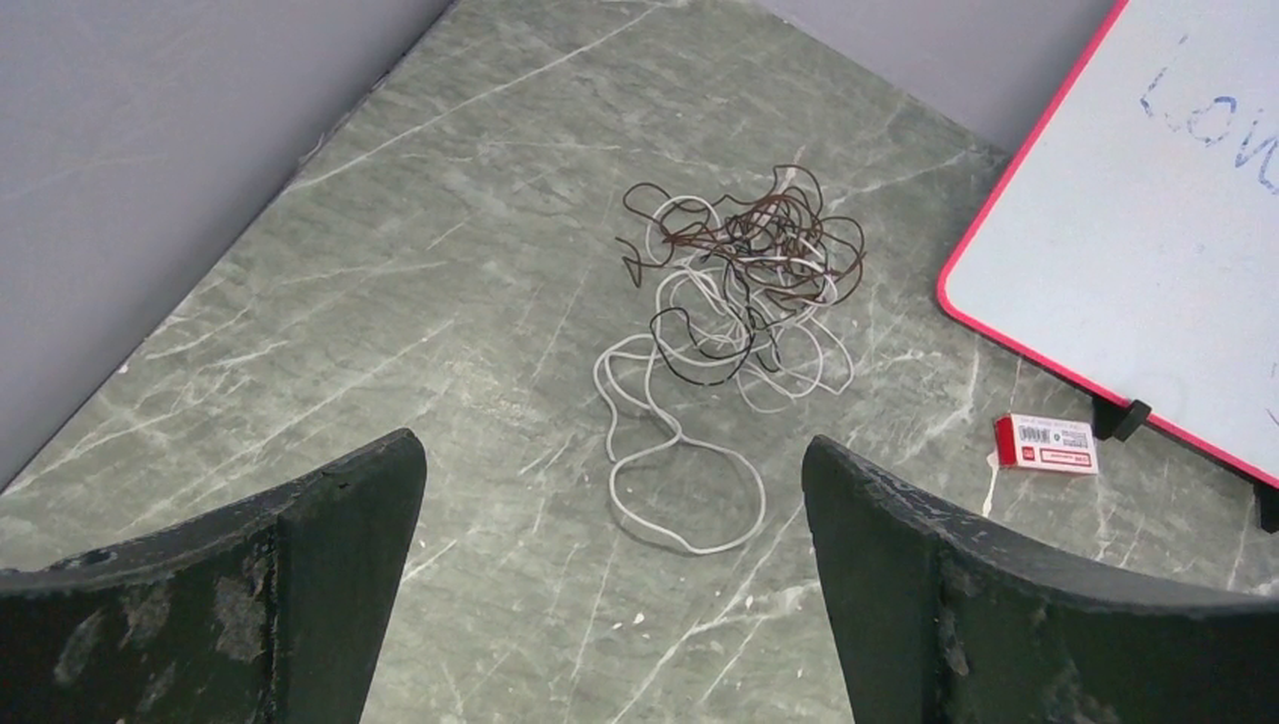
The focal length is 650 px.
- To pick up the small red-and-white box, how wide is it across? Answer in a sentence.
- The estimated width of the small red-and-white box is 1.5 inches.
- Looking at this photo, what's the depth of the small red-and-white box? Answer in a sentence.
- The image puts the small red-and-white box at a depth of 17.8 inches.
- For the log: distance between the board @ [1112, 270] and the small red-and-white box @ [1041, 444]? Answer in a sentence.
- The distance from the board @ [1112, 270] to the small red-and-white box @ [1041, 444] is 5.2 inches.
